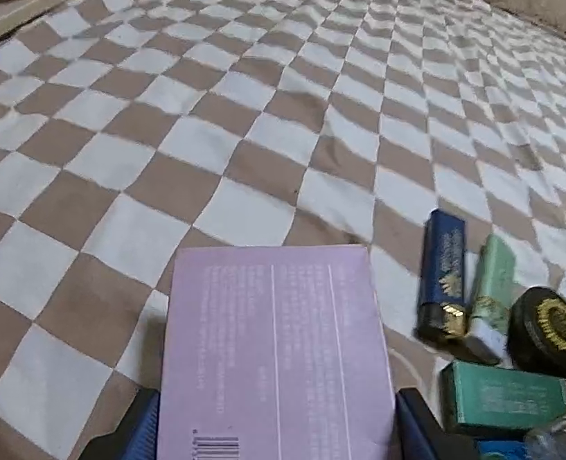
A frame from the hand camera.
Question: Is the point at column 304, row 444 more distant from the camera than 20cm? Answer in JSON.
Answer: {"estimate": false}

